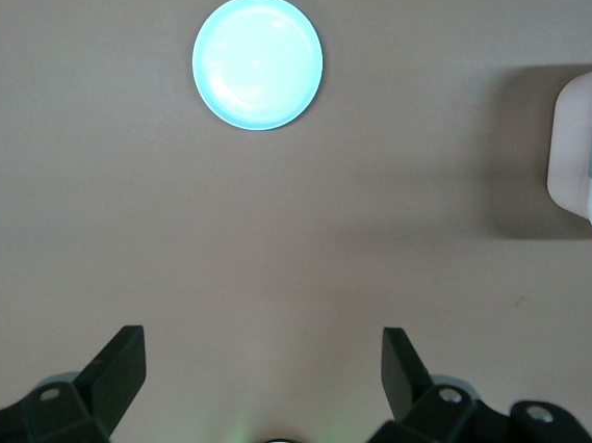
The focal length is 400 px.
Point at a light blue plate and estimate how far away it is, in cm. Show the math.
Location: (258, 50)
Opposite edges: (192, 62), (322, 62)
Apparent span = 322 - 192 = 130 px
Physical span ~ 18.5 cm
Distance = focal length * physical span / apparent span = 400 * 18.5 / 130 = 56.9 cm
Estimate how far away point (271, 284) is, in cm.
65.1
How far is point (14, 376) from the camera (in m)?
0.703
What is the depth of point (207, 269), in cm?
65.1
